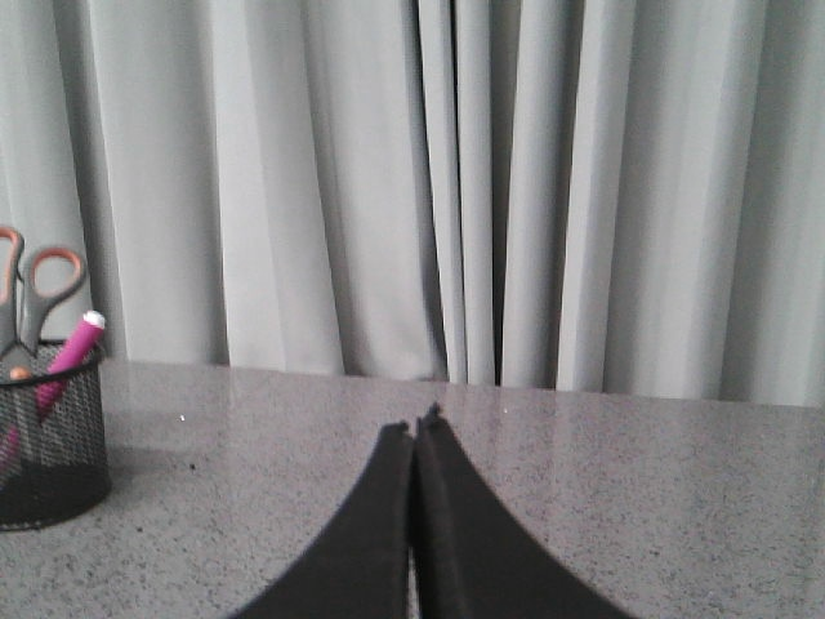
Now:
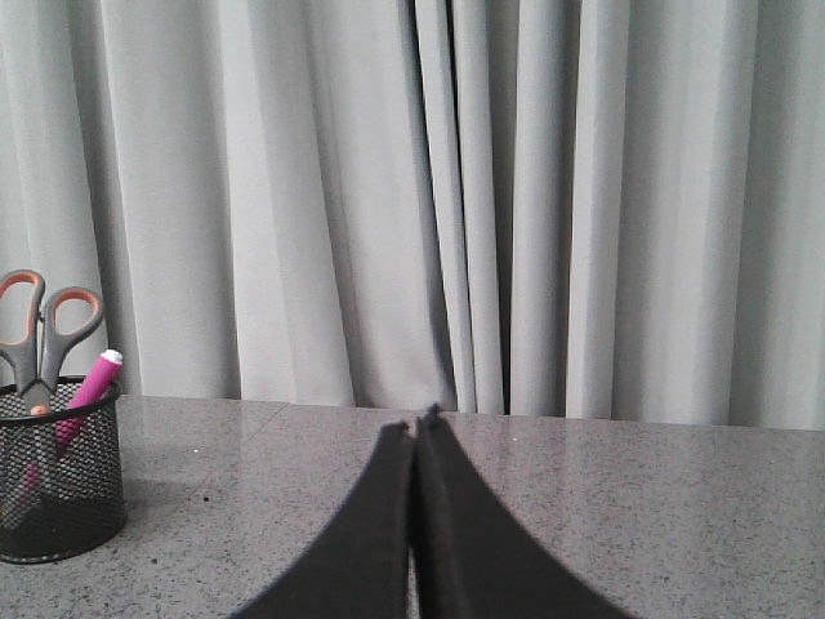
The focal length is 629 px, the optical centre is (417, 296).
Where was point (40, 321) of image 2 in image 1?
[19, 281]
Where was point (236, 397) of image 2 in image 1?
[224, 364]
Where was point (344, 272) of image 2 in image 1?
[336, 239]
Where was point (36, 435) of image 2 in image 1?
[17, 400]
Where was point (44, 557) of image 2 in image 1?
[26, 524]
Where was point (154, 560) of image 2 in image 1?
[139, 528]
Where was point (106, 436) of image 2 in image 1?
[90, 402]
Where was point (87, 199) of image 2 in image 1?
[69, 157]
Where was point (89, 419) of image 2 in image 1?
[72, 385]
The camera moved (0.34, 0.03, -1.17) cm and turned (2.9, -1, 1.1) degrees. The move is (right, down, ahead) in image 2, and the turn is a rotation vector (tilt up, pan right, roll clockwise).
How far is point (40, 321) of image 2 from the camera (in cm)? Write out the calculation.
In image 1: (19, 281)
Lens distortion: small
With the camera's turn undone = (19, 281) rotated by (-2.9, 1, -1.1) degrees = (34, 320)
Parallax in x = 34 − 40 = -6 px, too small to triangulate
Depth ≈ 47.4 cm
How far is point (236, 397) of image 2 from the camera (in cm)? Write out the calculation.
In image 1: (224, 364)
Lens distortion: small
With the camera's turn undone = (224, 364) rotated by (-2.9, 1, -1.1) degrees = (236, 400)
Parallax in y = 400 − 397 = 3 px, too small to triangulate
Depth ≈ 74.2 cm
